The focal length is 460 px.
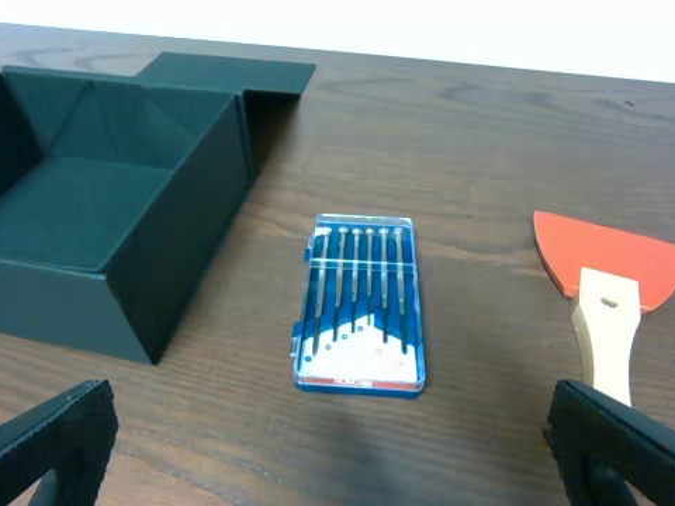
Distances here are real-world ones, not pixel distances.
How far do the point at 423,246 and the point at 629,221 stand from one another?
165 mm

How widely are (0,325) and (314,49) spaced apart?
466 mm

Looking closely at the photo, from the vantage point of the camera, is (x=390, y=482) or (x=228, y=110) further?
(x=228, y=110)

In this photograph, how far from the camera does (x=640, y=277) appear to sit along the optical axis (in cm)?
29.5

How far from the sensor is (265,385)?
0.822 feet

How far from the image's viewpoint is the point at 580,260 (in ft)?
1.005

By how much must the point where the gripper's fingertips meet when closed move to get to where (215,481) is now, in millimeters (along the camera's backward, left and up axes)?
(-120, 56, -74)

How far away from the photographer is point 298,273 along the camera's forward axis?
0.310 metres

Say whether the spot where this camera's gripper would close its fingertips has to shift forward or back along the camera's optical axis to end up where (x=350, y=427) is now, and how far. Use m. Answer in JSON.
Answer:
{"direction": "forward", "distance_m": 0.140}

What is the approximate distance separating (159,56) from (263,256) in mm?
378

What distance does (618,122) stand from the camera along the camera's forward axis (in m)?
0.459

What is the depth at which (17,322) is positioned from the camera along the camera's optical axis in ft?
0.839

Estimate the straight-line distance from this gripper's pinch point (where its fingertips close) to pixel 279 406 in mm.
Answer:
157

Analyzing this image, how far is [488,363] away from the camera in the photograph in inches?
10.39

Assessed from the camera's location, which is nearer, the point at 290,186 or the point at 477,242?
the point at 477,242

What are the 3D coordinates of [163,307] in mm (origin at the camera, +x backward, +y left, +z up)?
(-256, 99, -31)

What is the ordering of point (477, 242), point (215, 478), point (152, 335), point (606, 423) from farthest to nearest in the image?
point (477, 242)
point (152, 335)
point (215, 478)
point (606, 423)

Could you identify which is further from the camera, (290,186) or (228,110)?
(290,186)

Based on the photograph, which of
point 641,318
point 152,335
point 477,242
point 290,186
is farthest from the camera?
point 290,186

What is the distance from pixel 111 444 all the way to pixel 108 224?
0.279 m

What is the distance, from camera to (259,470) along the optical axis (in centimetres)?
21.9

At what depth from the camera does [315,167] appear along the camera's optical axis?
0.395 metres

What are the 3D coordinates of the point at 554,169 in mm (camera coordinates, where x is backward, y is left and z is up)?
(-401, -189, 73)

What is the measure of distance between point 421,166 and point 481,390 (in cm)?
21.1

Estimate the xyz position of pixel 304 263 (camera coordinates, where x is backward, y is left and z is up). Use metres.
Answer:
(-0.316, 0.023, -0.007)

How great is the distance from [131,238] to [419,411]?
6.72 inches

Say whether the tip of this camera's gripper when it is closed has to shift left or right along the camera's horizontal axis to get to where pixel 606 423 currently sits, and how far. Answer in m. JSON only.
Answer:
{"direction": "right", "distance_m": 0.047}
